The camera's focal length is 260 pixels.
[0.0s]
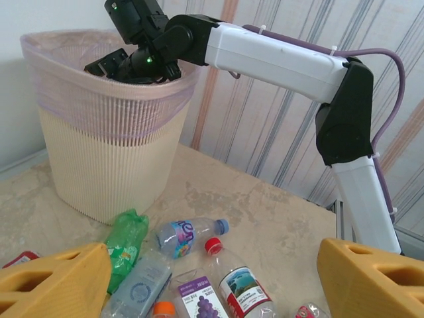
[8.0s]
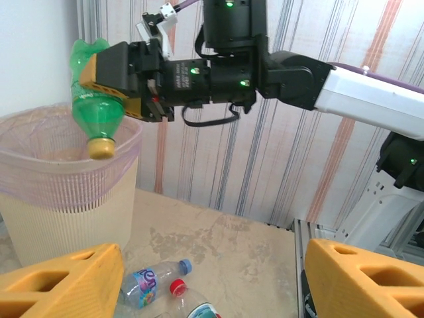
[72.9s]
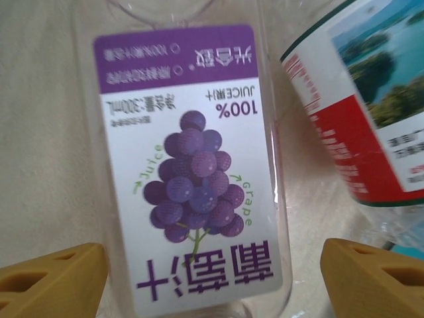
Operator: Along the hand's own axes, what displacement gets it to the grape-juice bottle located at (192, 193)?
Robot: Left by 0.6 centimeters, up by 2.3 centimeters, forward by 0.3 centimeters.
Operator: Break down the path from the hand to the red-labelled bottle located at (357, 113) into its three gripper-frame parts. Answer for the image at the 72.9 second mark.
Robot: Right by 4.8 centimeters, up by 4.8 centimeters, forward by 1.3 centimeters.
